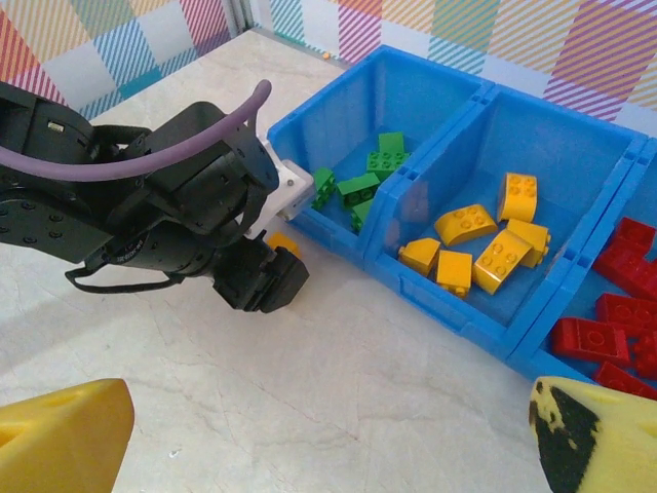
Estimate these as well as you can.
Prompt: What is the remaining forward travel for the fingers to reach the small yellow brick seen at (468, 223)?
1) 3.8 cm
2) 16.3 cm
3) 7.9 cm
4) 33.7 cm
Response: 4

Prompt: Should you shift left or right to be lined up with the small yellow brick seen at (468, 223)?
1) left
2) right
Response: 2

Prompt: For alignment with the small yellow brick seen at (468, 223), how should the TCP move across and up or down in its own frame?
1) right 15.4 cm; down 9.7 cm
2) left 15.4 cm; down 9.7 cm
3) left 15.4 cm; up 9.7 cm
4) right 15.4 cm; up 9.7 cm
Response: 1

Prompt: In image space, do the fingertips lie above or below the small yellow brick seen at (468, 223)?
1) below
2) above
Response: 1

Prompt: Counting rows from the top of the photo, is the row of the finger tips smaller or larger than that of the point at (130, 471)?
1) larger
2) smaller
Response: 2

